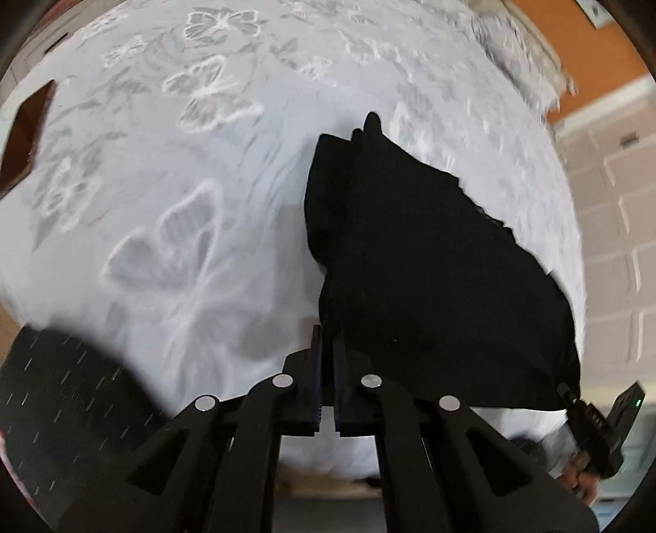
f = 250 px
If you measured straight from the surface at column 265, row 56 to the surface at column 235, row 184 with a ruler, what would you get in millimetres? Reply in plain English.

The straight-line distance between the surface at column 265, row 56 and the surface at column 235, row 184 is 196 mm.

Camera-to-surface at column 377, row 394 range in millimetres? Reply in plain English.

The surface at column 377, row 394 sits 68 mm from the camera.

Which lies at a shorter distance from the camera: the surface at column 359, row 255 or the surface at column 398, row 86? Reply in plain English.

Of the surface at column 359, row 255 and the surface at column 398, row 86, the camera is closer to the surface at column 359, row 255.

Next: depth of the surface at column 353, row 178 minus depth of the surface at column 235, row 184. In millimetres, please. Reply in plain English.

The surface at column 353, row 178 is farther from the camera than the surface at column 235, row 184 by 31 mm.

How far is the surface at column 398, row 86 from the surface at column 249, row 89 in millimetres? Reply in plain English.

The distance of the surface at column 398, row 86 from the surface at column 249, row 89 is about 238 mm.

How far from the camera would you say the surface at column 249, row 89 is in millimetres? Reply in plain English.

The distance from the camera to the surface at column 249, row 89 comes out to 204 mm.

